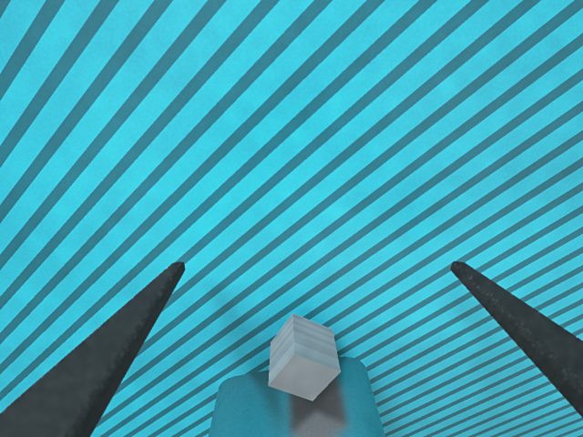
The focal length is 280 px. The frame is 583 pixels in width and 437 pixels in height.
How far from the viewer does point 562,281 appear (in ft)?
0.408

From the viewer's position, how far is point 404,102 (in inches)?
3.58

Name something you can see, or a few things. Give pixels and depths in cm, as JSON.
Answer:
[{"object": "cube", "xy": [302, 358], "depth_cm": 11.1}]

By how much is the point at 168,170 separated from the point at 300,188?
0.047 metres

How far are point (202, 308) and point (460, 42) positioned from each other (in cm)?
13.6

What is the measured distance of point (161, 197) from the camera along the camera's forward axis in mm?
103

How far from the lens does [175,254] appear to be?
0.114 m

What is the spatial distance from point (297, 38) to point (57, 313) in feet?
0.488

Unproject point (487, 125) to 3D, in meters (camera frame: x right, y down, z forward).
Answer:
(0.065, -0.031, 0.095)

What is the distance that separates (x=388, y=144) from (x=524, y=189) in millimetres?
56

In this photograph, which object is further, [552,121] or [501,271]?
[501,271]

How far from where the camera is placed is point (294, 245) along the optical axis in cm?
11.4

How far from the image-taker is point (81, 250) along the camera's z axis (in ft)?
0.370

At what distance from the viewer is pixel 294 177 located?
101 mm

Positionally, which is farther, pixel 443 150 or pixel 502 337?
pixel 502 337

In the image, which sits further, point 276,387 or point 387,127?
point 276,387

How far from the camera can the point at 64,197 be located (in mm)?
103

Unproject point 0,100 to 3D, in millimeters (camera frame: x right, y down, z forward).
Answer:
(-91, -37, 88)
